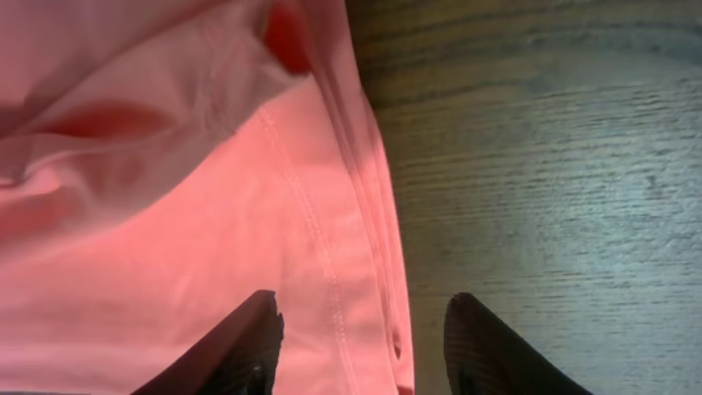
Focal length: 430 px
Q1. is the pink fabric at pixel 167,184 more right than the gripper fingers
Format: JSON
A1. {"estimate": false}

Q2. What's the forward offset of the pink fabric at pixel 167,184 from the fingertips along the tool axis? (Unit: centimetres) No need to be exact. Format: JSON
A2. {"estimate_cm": 5}

